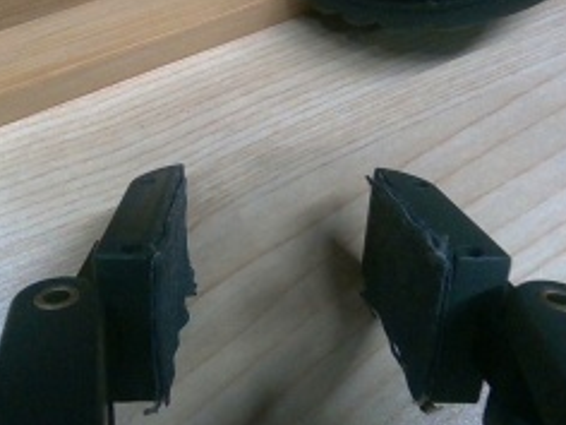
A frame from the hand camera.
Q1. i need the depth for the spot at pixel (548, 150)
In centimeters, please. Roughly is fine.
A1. 13 cm.

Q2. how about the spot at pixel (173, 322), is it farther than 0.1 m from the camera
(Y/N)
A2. N.

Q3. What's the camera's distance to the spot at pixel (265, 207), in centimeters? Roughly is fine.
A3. 12 cm.

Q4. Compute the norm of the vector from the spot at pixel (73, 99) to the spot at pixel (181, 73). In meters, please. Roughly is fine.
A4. 0.03 m.

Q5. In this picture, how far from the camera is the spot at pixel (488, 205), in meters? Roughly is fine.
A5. 0.12 m.

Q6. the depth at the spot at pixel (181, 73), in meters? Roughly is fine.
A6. 0.13 m.

